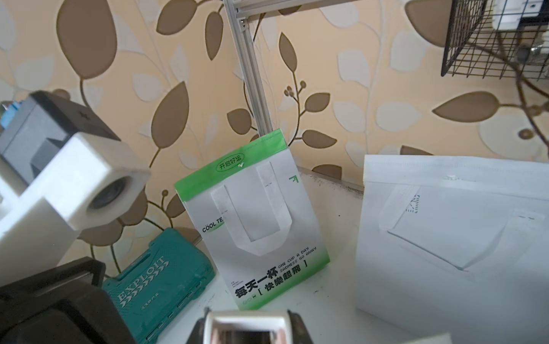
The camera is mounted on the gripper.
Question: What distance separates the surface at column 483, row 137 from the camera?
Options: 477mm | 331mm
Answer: 477mm

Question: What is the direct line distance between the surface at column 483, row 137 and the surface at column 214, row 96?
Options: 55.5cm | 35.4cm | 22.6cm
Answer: 55.5cm

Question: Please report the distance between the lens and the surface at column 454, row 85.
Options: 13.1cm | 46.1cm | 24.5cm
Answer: 46.1cm

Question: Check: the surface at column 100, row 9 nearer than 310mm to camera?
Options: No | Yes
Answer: No

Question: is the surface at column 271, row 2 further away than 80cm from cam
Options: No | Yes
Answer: No

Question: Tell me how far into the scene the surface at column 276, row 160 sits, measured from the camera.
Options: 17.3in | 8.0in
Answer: 17.3in

